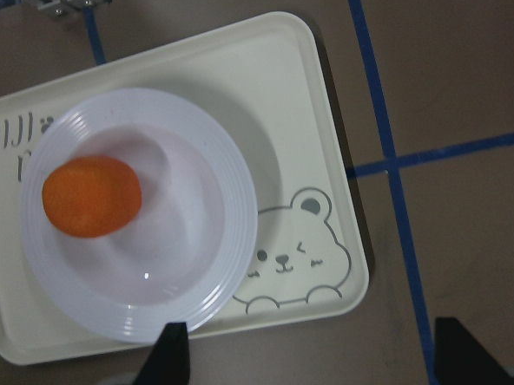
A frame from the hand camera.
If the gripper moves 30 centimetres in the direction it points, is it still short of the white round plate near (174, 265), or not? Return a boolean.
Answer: False
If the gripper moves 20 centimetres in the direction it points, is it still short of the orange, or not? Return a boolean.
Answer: False
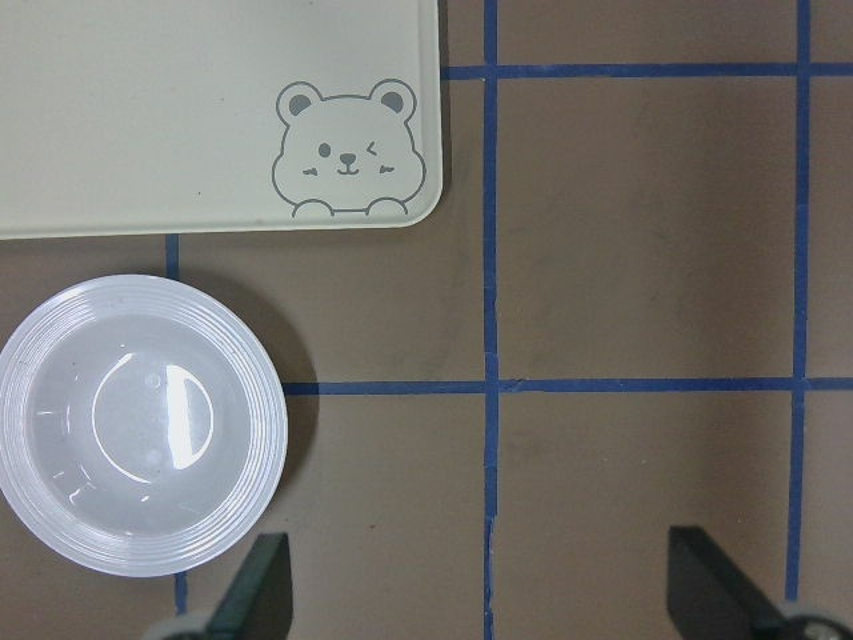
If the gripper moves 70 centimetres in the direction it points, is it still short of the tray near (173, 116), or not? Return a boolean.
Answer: False
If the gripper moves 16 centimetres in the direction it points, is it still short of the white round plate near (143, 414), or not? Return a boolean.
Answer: True
